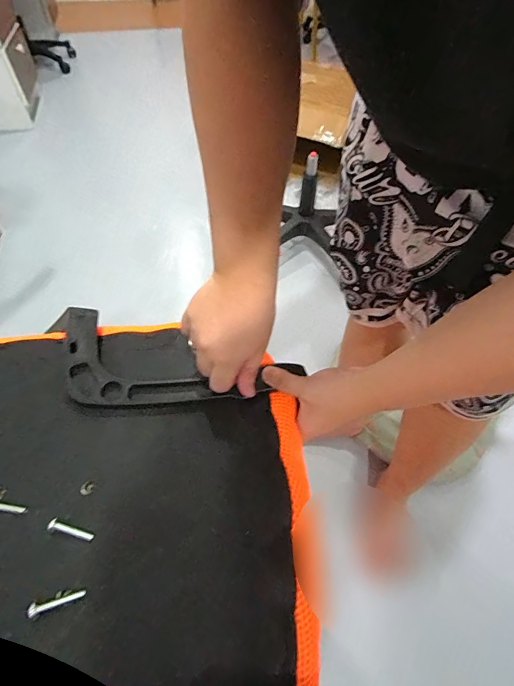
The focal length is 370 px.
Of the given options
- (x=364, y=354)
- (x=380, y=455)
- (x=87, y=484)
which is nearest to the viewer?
(x=87, y=484)

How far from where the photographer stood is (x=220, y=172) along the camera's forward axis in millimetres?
281

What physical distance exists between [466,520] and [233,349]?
1103 millimetres

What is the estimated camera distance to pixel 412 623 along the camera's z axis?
3.188ft

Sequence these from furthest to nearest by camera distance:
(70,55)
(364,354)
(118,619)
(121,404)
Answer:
1. (70,55)
2. (364,354)
3. (121,404)
4. (118,619)

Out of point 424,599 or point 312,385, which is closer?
point 312,385

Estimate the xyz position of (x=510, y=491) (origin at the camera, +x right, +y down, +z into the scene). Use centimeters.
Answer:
(73.7, 43.1, 106.5)

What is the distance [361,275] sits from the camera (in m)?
0.489

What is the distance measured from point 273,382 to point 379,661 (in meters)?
1.007

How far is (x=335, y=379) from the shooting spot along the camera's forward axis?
33.5 centimetres

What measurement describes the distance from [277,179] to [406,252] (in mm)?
179

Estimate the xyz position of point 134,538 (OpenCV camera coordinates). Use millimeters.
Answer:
(-105, 167, 313)

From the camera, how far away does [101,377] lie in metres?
0.378

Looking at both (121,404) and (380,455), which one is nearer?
(121,404)

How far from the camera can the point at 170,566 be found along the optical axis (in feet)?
0.981

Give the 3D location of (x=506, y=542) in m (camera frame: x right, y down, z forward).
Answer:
(0.681, 0.543, 1.000)

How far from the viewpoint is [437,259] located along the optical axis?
37.9 cm

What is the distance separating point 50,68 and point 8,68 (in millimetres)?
499

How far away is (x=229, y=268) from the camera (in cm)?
30.7

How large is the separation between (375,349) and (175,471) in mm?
412

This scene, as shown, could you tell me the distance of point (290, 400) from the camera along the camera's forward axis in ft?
1.219

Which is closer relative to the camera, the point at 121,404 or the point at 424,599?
the point at 121,404

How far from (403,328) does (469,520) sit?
0.822 meters
